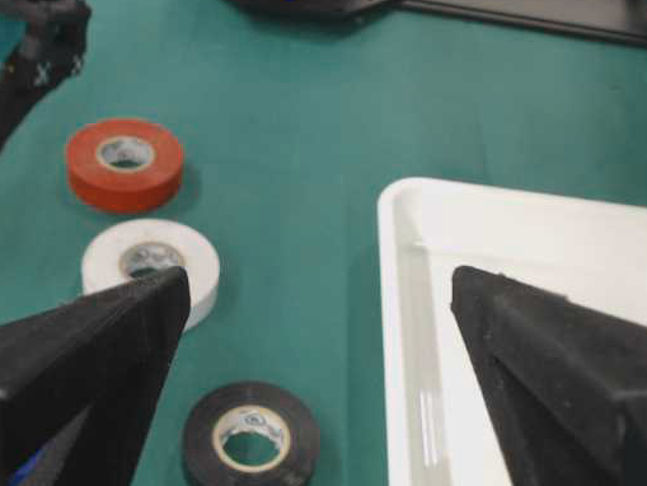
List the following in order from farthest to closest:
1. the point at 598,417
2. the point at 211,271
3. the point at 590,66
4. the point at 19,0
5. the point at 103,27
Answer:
1. the point at 590,66
2. the point at 103,27
3. the point at 211,271
4. the point at 19,0
5. the point at 598,417

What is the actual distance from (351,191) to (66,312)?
0.45 metres

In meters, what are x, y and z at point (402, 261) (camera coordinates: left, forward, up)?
(-0.049, 0.510, -0.011)

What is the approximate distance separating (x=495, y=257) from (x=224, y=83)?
248 millimetres

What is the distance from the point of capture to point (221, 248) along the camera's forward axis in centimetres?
50.4

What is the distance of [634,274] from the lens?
54.8 centimetres

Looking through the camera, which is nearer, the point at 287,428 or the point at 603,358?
the point at 603,358

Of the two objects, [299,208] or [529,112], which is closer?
[299,208]

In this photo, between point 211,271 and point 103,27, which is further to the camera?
point 103,27

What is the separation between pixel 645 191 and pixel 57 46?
43.3 centimetres

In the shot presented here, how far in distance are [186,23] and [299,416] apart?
40.2cm

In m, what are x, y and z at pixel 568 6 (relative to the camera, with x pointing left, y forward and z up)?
(-0.243, 0.816, 0.234)

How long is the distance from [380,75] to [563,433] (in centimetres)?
58.1

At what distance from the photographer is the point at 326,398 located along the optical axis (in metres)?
0.43

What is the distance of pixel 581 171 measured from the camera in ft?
2.06

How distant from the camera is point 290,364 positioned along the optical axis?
0.45 m

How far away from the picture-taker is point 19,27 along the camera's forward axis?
401mm

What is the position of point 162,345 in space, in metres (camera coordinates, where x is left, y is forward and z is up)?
(0.027, 0.140, -0.017)

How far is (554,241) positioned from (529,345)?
1.448 ft

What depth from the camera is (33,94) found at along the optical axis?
42.2 cm

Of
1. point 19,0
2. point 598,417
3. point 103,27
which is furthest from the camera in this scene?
point 103,27

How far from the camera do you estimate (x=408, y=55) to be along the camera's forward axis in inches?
28.03

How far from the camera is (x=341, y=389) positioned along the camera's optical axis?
44.1 cm
